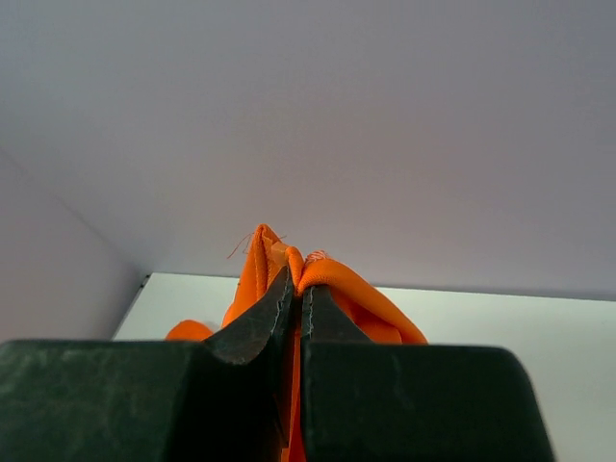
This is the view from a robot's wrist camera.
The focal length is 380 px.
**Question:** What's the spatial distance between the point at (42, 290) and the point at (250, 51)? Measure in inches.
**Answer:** 25.8

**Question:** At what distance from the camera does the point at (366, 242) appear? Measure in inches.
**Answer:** 24.3

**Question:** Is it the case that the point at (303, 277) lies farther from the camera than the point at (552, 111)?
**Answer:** no

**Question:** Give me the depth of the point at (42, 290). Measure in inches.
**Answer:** 29.1

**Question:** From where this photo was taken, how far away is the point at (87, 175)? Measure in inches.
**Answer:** 26.7

